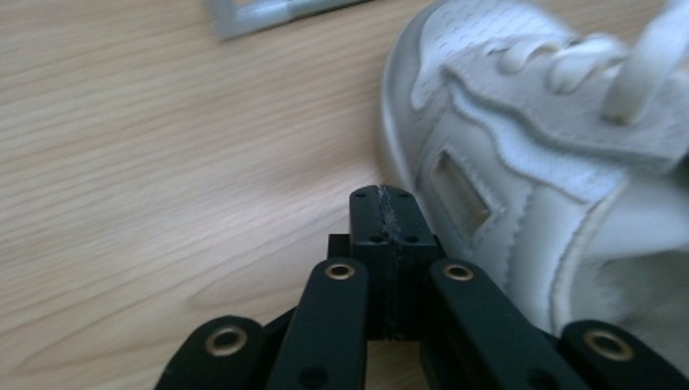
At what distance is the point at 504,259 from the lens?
7.9cm

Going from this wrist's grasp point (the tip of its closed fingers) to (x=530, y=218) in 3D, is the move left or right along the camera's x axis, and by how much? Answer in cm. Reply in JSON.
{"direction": "right", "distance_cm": 3.1}

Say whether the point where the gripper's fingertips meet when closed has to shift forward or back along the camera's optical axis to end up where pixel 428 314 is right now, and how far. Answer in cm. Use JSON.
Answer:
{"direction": "back", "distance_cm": 3.9}

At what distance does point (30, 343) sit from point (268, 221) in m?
0.081

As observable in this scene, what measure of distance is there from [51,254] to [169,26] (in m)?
0.112

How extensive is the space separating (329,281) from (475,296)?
0.027m

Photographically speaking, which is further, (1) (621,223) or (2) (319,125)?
(2) (319,125)

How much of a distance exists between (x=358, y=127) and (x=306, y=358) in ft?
0.349

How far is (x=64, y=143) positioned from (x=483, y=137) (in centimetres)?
15.5

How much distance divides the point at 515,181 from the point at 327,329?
0.179ft

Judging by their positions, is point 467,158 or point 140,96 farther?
point 140,96

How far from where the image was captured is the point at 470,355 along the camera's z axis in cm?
5.4

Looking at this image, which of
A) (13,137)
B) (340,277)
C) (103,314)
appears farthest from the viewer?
(13,137)

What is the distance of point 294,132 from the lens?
14.2 cm

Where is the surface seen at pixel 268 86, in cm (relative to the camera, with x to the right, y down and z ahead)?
(-3.3, -4.7, 15.2)

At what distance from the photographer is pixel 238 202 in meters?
0.129

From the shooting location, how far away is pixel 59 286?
0.116 m

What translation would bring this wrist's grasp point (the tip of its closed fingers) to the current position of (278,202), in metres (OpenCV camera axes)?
(-0.034, -0.005, 0.016)

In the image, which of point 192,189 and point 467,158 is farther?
point 192,189

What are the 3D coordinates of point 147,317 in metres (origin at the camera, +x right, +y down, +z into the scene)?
(-0.064, 0.039, 0.113)

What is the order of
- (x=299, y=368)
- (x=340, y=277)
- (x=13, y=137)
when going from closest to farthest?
(x=299, y=368), (x=340, y=277), (x=13, y=137)

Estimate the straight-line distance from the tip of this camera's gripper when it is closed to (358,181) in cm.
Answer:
2.4

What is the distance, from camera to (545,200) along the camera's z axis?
0.076m

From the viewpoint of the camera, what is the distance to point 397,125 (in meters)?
0.117

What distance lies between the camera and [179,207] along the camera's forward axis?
0.128 m

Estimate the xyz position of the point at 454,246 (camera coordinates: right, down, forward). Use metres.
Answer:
(0.028, 0.013, 0.089)

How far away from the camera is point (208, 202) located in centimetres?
12.9
